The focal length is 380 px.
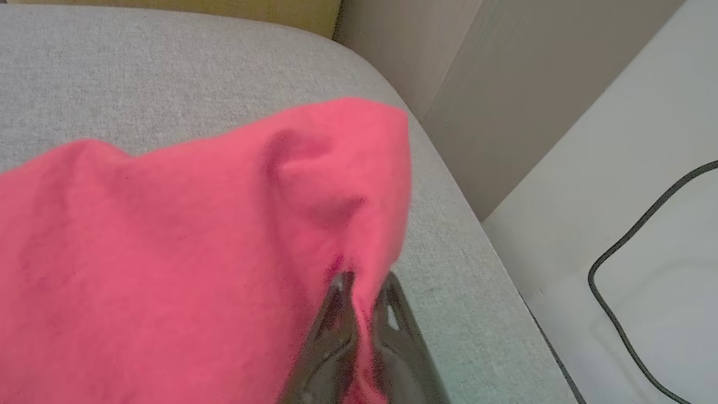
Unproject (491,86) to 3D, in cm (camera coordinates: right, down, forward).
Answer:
(11.8, -10.1, 35.1)

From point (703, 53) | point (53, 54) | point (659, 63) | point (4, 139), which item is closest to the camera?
point (4, 139)

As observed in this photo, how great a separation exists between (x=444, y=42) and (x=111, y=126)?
0.832 feet

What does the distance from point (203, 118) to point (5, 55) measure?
0.107 m

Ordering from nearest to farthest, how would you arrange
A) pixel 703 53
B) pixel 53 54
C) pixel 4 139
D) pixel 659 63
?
1. pixel 4 139
2. pixel 53 54
3. pixel 703 53
4. pixel 659 63

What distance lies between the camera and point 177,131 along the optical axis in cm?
19.9

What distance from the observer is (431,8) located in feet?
1.097

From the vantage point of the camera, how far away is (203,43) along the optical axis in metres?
0.268

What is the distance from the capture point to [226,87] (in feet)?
0.785

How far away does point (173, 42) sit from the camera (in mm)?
257

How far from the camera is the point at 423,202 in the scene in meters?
0.229

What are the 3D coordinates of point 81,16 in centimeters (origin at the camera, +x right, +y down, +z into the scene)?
(-17.7, -11.8, 25.1)

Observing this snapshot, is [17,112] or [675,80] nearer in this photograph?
[17,112]

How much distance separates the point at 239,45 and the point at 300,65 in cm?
4.4

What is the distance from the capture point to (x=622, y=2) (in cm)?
31.8

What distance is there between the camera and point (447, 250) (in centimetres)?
20.6

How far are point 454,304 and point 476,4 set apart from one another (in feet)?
0.739

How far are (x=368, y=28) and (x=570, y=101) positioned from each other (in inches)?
8.69

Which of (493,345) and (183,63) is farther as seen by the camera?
(183,63)

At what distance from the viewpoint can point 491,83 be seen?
34.8cm

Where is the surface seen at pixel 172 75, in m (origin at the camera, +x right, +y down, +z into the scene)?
(-0.110, -0.074, 0.232)

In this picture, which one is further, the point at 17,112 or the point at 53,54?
the point at 53,54

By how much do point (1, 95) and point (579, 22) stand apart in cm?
38.7
